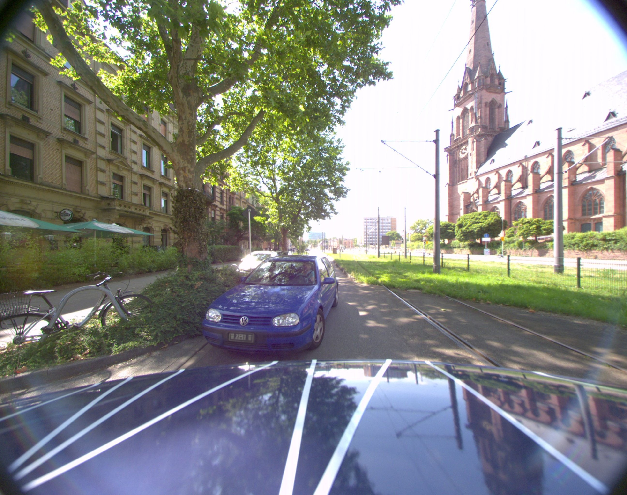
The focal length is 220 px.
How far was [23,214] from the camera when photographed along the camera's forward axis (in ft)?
38.6

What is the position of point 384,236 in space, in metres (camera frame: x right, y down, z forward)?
(22.49, -4.34, 70.80)

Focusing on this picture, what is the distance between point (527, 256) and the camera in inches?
1217

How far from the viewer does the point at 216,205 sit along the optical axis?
33182 millimetres

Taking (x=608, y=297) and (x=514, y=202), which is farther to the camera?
(x=514, y=202)

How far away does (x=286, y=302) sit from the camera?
3.49 meters

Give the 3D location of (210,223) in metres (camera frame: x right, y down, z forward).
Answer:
(-12.38, -3.15, 26.09)

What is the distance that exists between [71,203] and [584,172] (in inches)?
2671

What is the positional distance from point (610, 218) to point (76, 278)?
2284 inches

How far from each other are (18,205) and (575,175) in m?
65.9

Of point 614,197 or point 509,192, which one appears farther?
point 509,192

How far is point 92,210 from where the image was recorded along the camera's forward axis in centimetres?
1510

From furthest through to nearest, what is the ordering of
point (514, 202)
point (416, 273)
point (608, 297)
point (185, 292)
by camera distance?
1. point (514, 202)
2. point (416, 273)
3. point (608, 297)
4. point (185, 292)

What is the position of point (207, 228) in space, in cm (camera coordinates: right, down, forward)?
(-1279, -261, 2621)

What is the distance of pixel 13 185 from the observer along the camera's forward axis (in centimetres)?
1108

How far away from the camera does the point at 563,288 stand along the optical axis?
7866mm

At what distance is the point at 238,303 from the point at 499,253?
45007 millimetres

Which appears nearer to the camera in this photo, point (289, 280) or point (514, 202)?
point (289, 280)

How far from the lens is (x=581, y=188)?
3628 centimetres

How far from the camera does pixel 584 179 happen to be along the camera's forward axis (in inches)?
1450

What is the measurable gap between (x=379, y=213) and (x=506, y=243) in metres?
22.5

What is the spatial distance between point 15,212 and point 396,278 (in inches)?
784

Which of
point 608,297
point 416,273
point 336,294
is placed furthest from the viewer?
point 416,273
